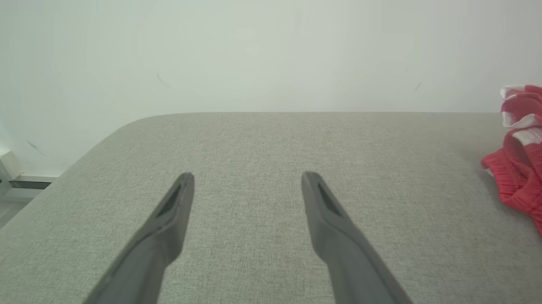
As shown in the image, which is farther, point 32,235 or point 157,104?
point 157,104

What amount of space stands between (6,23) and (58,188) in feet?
1.974

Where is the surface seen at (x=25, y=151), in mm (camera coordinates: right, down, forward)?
(-778, -5, 769)

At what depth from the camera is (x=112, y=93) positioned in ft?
2.185

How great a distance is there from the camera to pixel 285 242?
0.751 feet

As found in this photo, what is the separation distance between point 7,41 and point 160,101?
42.0cm

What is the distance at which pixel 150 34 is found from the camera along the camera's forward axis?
1.972 ft

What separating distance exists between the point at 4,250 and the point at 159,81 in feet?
1.635

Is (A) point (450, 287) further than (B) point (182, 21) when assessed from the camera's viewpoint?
No

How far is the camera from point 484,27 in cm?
57.4

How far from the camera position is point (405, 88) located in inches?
25.01

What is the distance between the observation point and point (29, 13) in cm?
58.9

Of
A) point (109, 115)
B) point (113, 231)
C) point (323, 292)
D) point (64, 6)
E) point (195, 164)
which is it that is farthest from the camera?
point (109, 115)

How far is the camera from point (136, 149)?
0.380 m

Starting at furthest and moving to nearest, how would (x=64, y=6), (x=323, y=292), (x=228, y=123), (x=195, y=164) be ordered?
1. (x=64, y=6)
2. (x=228, y=123)
3. (x=195, y=164)
4. (x=323, y=292)

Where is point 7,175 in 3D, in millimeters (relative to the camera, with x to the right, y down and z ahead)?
(-854, 73, 771)

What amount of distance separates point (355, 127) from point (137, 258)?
15.20 inches

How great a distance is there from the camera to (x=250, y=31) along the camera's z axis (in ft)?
1.941

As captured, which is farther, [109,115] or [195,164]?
[109,115]

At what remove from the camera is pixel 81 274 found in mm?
200

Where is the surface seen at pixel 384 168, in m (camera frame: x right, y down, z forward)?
(0.125, 0.019, 0.313)

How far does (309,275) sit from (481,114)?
0.434 m

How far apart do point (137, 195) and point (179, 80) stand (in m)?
0.431
